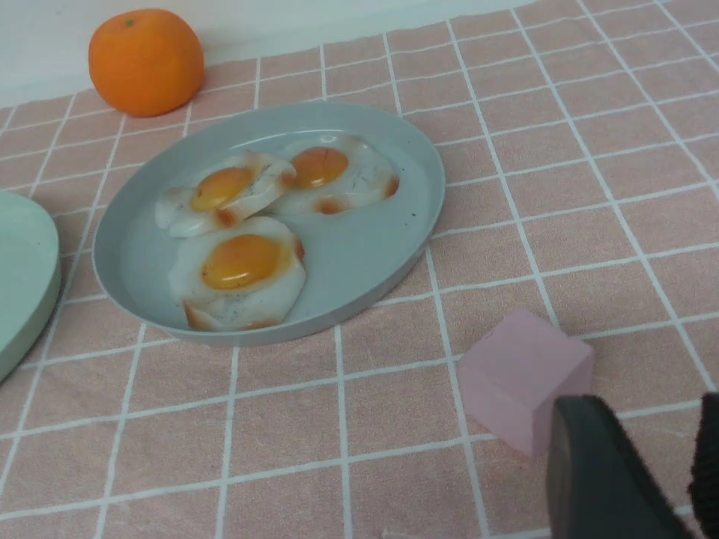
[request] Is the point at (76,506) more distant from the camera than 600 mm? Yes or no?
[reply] No
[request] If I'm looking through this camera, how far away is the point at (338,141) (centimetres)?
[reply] 40.8 cm
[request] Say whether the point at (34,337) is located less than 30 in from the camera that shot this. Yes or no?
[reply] Yes
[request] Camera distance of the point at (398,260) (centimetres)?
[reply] 32.5 cm
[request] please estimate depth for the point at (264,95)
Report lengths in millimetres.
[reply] 477 mm
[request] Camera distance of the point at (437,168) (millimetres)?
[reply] 355 mm
